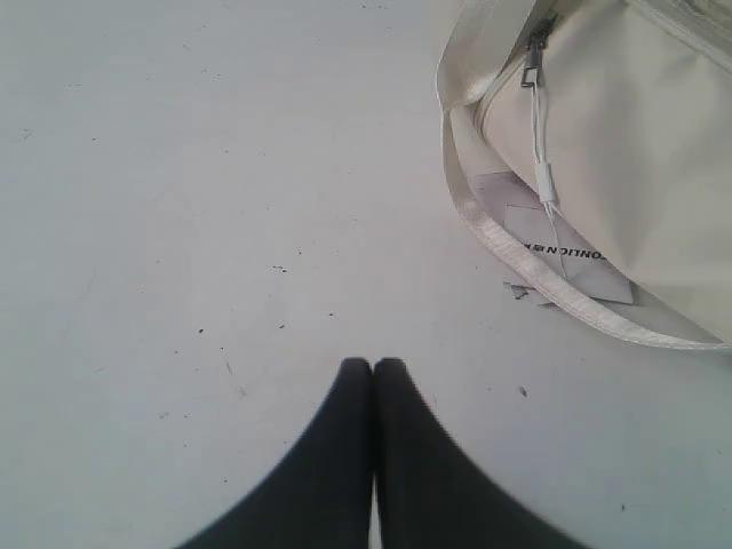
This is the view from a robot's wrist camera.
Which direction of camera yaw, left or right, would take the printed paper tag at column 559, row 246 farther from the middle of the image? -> left
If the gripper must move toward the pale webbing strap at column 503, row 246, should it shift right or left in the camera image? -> right
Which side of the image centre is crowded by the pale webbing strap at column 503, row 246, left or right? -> right
